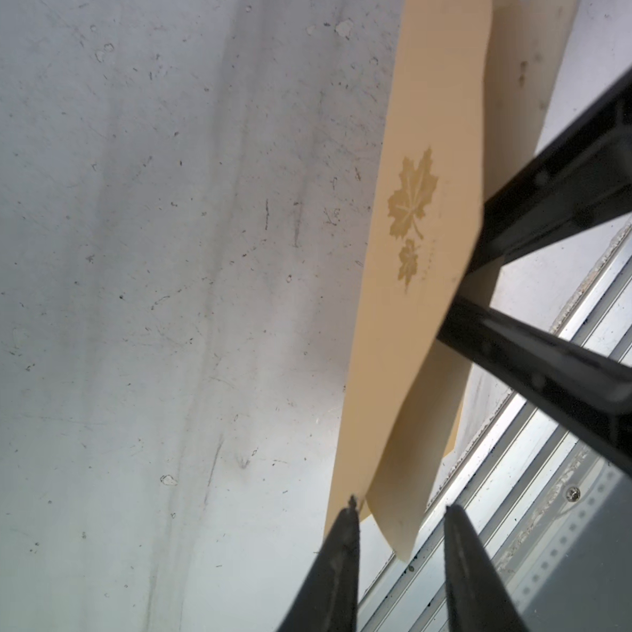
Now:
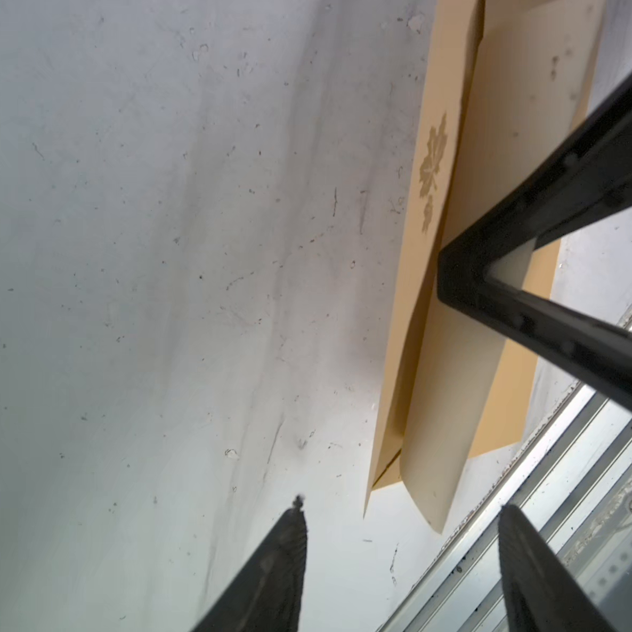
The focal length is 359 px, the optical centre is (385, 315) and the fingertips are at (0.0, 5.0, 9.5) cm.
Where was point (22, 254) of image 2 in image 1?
out of view
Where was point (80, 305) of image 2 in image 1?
out of view
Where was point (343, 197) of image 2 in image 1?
[275, 209]
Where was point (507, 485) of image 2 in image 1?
[454, 485]
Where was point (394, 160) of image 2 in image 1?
[328, 171]
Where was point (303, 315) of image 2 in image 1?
[238, 332]
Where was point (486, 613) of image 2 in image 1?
[435, 610]
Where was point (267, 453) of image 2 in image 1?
[207, 475]
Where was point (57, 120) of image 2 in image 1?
out of view
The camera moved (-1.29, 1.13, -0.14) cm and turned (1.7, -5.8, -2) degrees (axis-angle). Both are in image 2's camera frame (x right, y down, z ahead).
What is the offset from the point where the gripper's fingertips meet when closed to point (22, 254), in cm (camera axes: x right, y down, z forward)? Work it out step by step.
Match in image 1: out of view, so can't triangulate
Depth by eye ≈ 17.4 cm
Right of the camera ≈ -17.7 cm
Down from the camera ≈ -2.8 cm
From the fingertips = (right, down, depth) − fingertips = (-17.7, -2.8, 17.4) − (0.0, 5.0, 9.5) = (-17.7, -7.8, 7.9) cm
Between the fingers? no
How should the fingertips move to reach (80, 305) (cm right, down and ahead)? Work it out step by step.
Match in image 1: out of view, so can't triangulate
Depth by eye ≈ 18.0 cm
Right of the camera = (x − centre x) × depth / focal length = (80 − 385) × 18.0 / 359 = -15.3 cm
Down from the camera = (y − centre y) × depth / focal length = (305 − 315) × 18.0 / 359 = -0.5 cm
From the fingertips = (right, down, depth) − fingertips = (-15.3, -0.5, 18.0) − (0.0, 5.0, 9.5) = (-15.3, -5.5, 8.5) cm
Between the fingers? no
